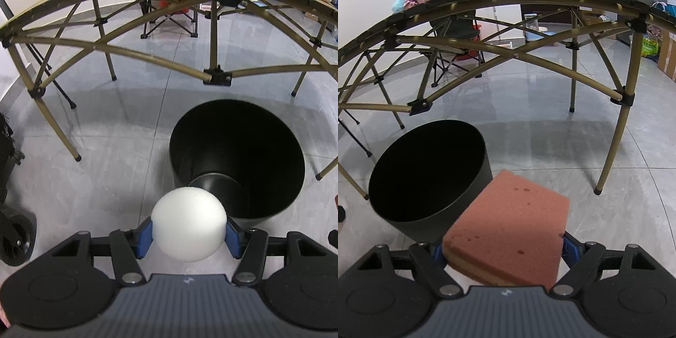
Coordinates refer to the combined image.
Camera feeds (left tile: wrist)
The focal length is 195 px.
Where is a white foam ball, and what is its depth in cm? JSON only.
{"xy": [189, 224], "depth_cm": 12.3}
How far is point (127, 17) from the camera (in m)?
1.196
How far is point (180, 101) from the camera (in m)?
0.699
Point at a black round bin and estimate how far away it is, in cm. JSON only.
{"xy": [289, 153], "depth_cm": 31.1}
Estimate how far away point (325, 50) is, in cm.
115.6
